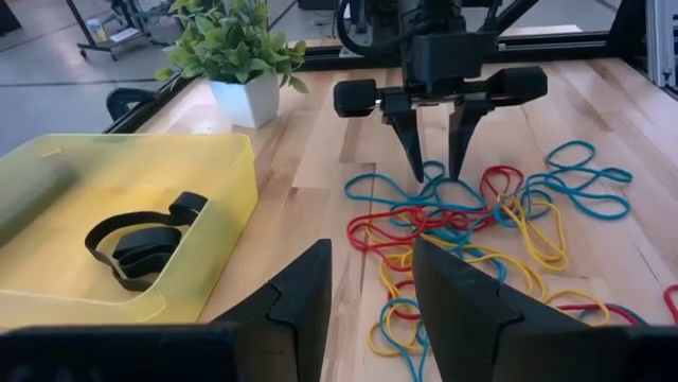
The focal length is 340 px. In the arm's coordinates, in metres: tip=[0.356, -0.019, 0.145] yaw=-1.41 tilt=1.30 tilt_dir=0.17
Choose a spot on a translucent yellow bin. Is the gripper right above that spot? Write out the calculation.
Translucent yellow bin: at (78, 179)
Where the gripper would land: below the image
Gap right in the image ≈ -0.322 m
Gap up in the image ≈ 0.252 m
Image right, in the arm's axes = (cos(yaw), sin(yaw)) = (cos(-1.41), sin(-1.41)) = (0.160, -0.987)
Image up, in the arm's axes = (-sin(yaw), cos(yaw)) = (0.987, 0.160)
Move = gap right · image right + gap up · image up = -0.322 · (0.160, -0.987) + 0.252 · (0.987, 0.160) = (0.197, 0.358) m
Goal = tip + move = (0.356, -0.019) + (0.197, 0.358) = (0.553, 0.339) m
Length of the move = √(0.197² + 0.358²) = 0.409 m
Lined up (within 0.02 m)? 0.409 ≥ 0.02, so no
